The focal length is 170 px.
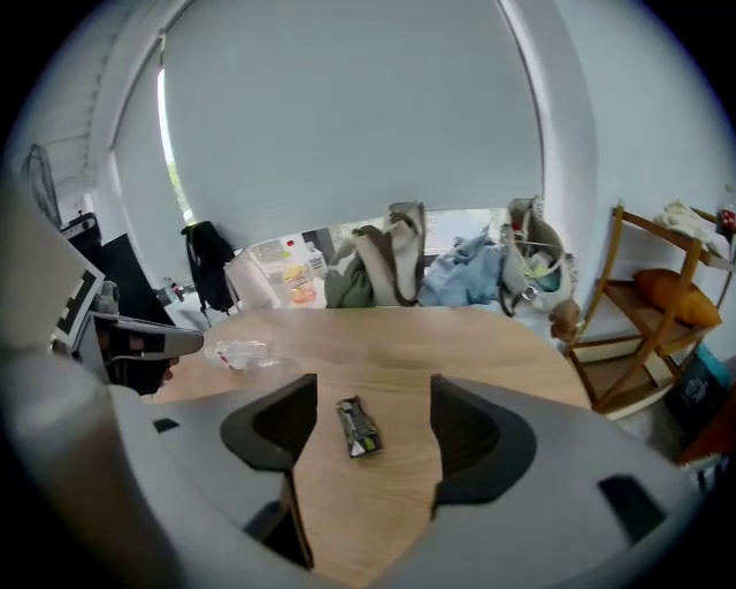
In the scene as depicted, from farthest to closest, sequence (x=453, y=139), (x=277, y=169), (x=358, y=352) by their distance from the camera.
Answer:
(x=277, y=169) → (x=453, y=139) → (x=358, y=352)

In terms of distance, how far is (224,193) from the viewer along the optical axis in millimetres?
634

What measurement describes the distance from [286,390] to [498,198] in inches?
26.77

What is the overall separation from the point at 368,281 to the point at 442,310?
0.699 ft

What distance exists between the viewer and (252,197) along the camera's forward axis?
2.046 feet

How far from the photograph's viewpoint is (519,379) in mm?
197

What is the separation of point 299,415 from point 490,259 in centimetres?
51.8

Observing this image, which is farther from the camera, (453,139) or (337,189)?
(337,189)

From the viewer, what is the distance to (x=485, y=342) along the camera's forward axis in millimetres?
270

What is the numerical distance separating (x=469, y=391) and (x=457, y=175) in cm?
60.0

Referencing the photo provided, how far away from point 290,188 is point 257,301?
0.46m

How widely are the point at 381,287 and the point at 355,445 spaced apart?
0.36 metres

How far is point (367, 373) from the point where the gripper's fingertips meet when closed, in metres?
0.18

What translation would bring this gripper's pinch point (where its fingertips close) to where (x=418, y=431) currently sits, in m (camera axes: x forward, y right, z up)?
(0.075, 0.066, -0.121)

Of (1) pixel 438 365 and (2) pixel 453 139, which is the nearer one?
(1) pixel 438 365

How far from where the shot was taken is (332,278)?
507 mm

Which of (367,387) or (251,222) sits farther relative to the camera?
(251,222)

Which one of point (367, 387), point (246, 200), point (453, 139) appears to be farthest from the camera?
point (246, 200)

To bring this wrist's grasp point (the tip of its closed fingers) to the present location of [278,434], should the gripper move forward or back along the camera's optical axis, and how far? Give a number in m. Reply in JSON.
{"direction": "back", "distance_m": 0.051}

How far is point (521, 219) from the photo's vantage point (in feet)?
1.30

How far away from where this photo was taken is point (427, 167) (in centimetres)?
45.5

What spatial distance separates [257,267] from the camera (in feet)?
2.07

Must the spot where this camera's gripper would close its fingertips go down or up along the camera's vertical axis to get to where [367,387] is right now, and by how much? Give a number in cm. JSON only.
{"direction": "down", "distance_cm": 9.2}

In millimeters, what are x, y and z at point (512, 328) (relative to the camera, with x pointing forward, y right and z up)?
(276, 269, -66)

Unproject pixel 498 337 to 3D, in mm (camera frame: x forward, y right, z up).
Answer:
(269, 230, -79)

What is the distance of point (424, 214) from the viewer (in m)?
0.50

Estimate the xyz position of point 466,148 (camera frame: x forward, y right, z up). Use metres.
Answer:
(0.395, 0.286, 0.434)
